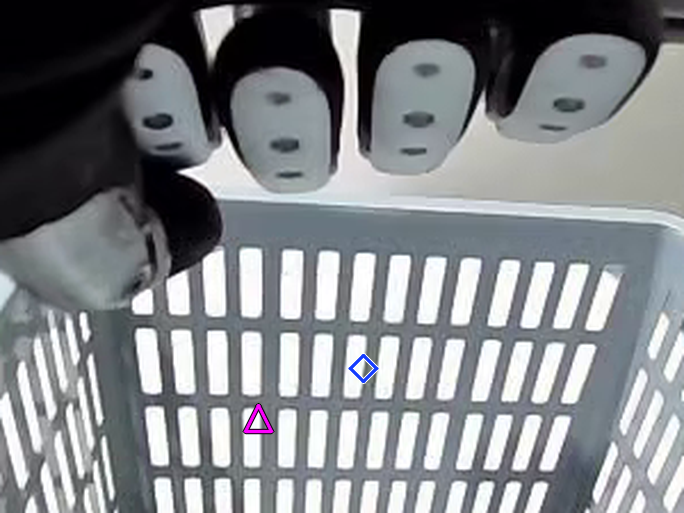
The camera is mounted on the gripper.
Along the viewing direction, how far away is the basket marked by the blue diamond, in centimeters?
32.0
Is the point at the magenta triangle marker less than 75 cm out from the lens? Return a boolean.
True
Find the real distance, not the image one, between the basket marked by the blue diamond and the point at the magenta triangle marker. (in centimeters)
5.8
